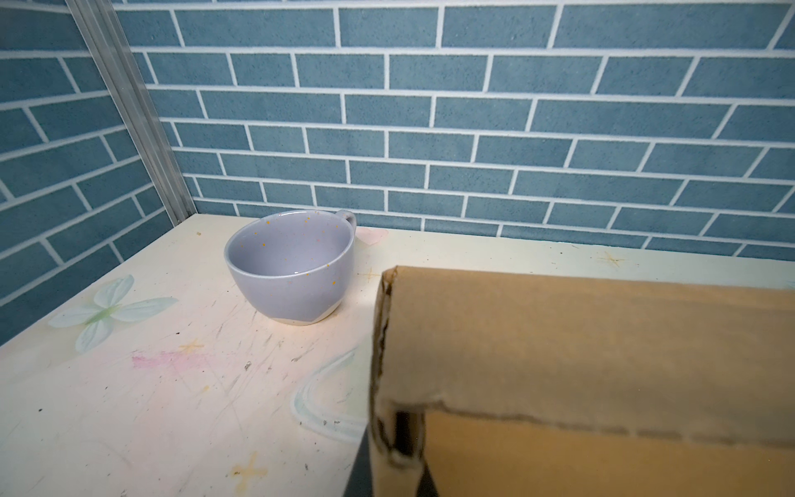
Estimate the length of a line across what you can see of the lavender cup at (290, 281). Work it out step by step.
Actual size ~ 12.4 cm
Opposite edges: (290, 211), (290, 324)
Size in pixels = 324 - 211 = 113 px
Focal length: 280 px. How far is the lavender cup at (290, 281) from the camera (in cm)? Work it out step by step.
Distance from the camera = focal length * actual size / size in pixels = 280 * 12.4 / 113 = 30.7 cm
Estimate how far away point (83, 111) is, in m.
0.370
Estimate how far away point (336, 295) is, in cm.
27.0
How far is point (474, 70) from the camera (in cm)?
34.7
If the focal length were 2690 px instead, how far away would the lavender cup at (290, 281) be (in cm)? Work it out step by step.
Distance from the camera = focal length * actual size / size in pixels = 2690 * 12.4 / 113 = 295.2 cm
